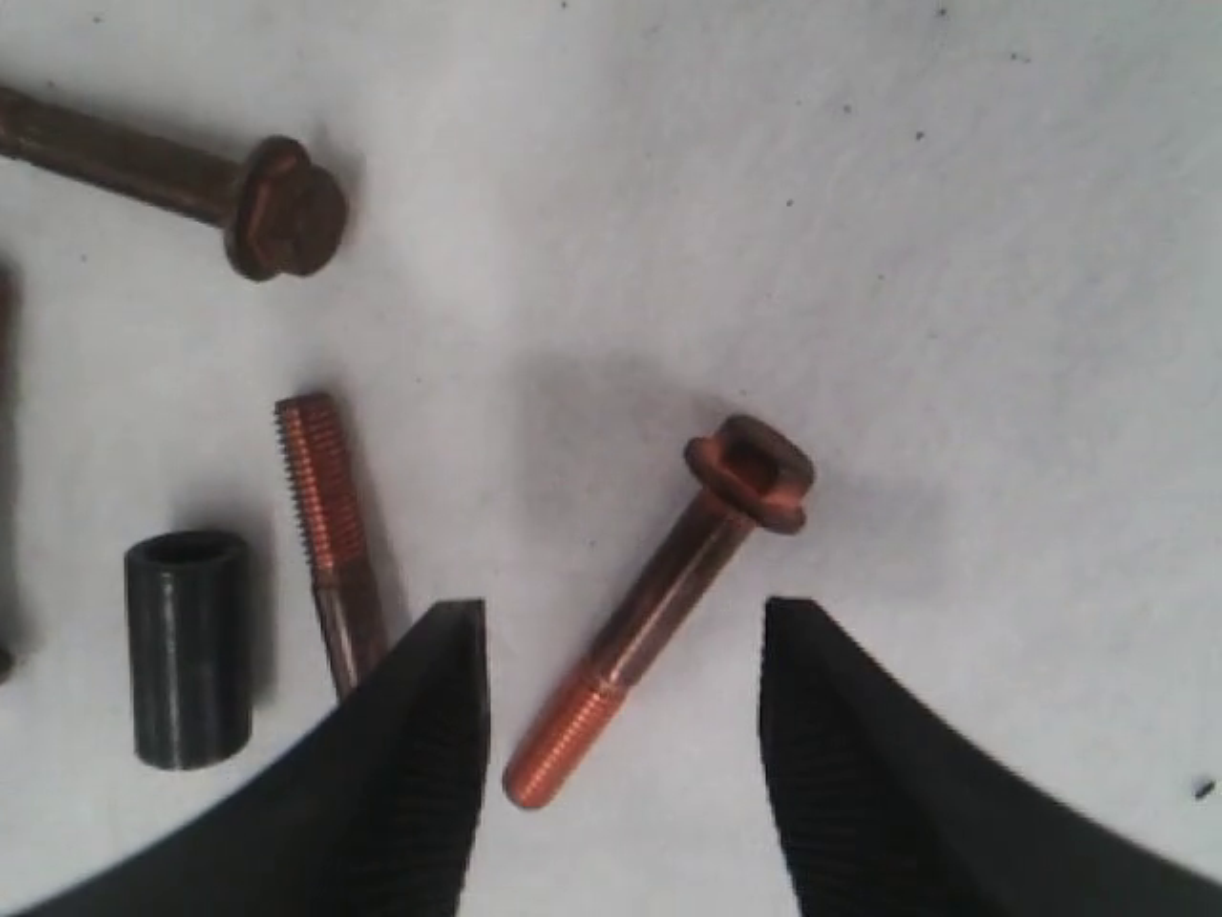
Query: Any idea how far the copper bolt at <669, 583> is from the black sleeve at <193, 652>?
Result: Just about 2.9 inches.
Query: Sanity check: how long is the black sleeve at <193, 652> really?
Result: Maybe 1.5 inches.
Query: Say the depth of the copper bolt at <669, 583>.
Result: Close to 5.5 inches.
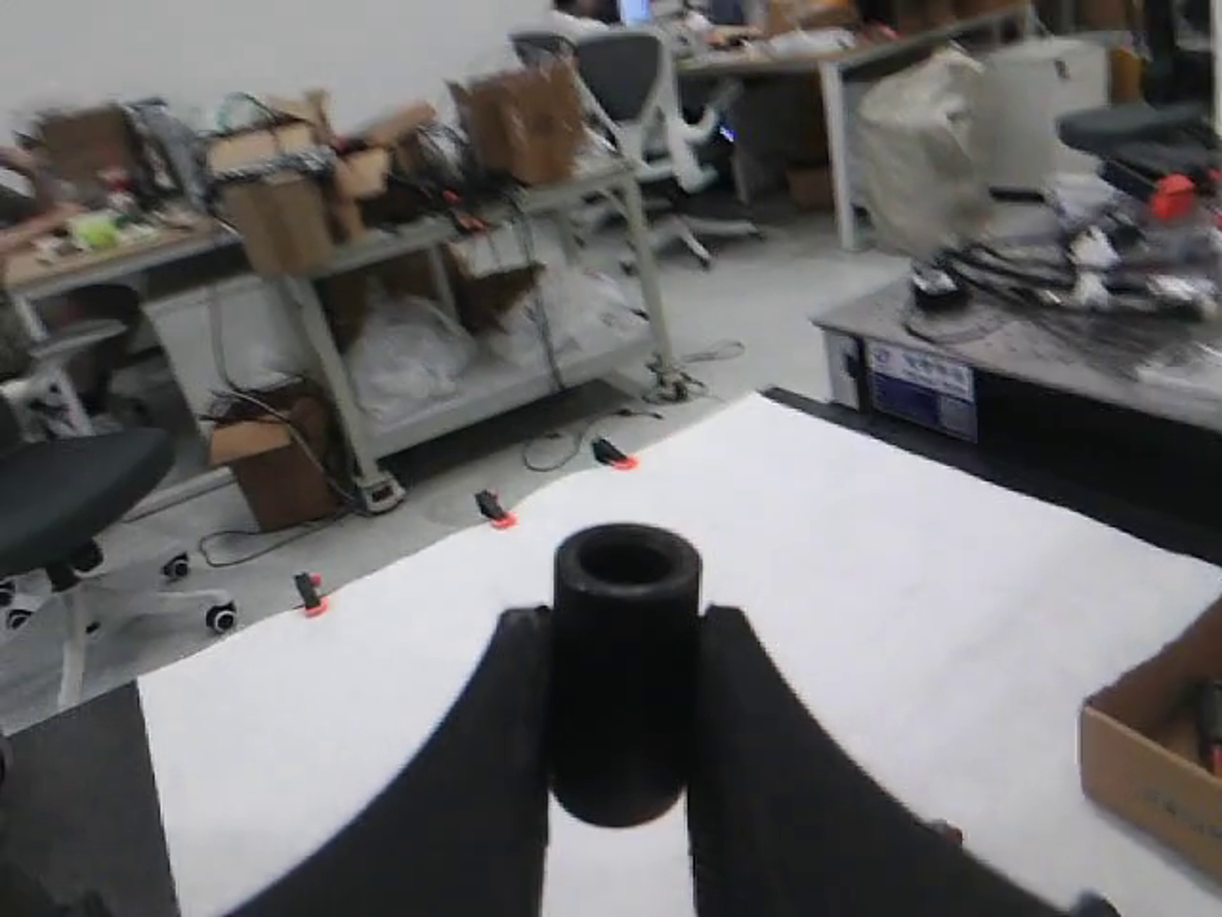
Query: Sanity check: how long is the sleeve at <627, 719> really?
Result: Maybe 1.4 inches.
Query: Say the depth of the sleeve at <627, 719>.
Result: Close to 4.3 inches.
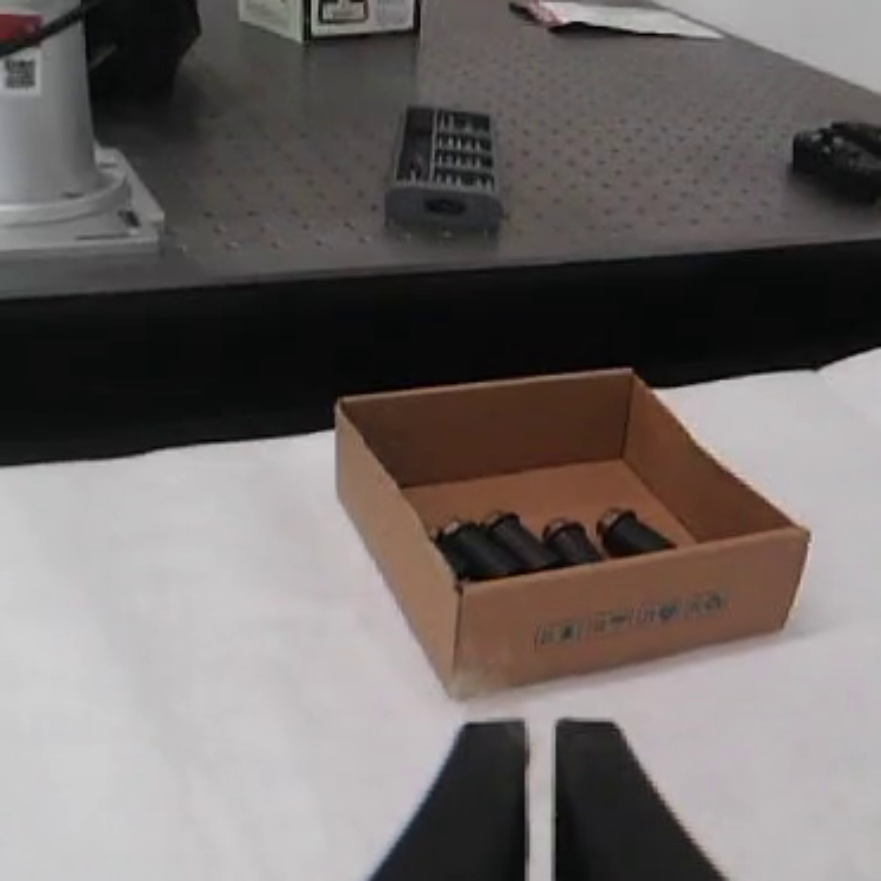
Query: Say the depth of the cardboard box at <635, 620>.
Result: Close to 17.6 inches.
